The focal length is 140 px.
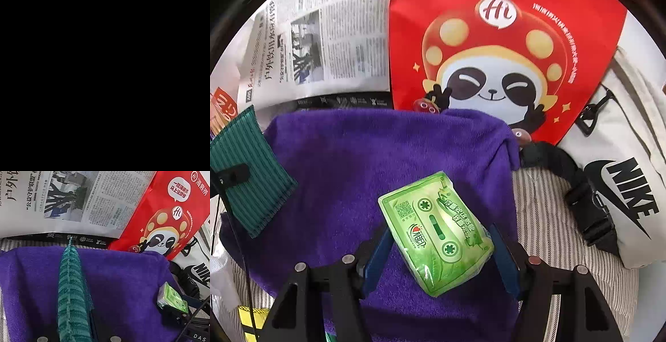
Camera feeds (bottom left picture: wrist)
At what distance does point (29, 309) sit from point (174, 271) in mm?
415

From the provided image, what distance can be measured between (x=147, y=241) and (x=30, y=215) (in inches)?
9.37

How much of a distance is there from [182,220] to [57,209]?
27.4cm

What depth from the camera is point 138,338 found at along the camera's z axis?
0.19m

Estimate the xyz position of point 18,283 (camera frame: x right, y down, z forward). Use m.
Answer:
(-0.096, 0.028, 0.132)

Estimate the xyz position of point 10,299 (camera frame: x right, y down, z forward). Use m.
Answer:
(-0.096, 0.042, 0.113)

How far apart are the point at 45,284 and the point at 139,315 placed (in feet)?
0.54

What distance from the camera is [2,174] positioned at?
0.347 feet

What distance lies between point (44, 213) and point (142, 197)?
0.545ft

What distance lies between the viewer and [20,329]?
0.10 metres

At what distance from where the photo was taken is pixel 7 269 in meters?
0.13

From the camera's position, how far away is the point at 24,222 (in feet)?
0.49

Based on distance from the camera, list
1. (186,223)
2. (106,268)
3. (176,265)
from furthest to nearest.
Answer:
(176,265) → (186,223) → (106,268)

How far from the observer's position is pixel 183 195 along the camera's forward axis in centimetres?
24.3

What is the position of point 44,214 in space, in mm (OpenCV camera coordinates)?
(-81, -61, 173)

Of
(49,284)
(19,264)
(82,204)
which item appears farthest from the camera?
(82,204)

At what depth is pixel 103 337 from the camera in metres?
0.08

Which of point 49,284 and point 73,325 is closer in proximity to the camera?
point 73,325

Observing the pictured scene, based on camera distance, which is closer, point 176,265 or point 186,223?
point 186,223

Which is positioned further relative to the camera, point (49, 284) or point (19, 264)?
point (49, 284)

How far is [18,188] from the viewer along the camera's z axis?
0.425ft

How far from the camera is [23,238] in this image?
0.711 ft

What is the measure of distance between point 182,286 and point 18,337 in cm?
43.8
